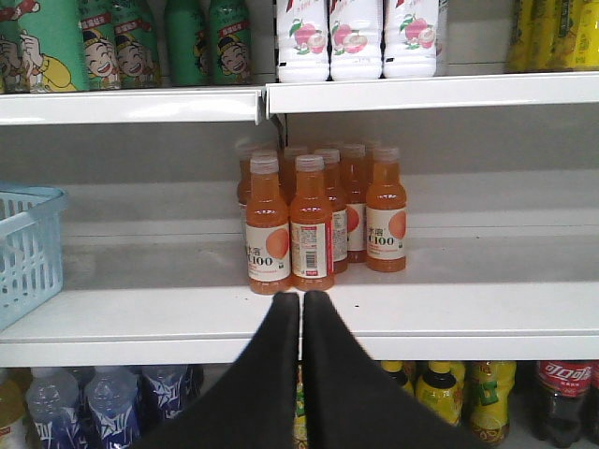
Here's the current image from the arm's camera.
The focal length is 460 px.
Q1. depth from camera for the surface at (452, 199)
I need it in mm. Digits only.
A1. 863

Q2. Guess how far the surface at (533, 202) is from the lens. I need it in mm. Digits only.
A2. 858

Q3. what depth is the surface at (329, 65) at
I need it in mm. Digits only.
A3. 575

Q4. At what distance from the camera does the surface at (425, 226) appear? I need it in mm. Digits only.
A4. 879

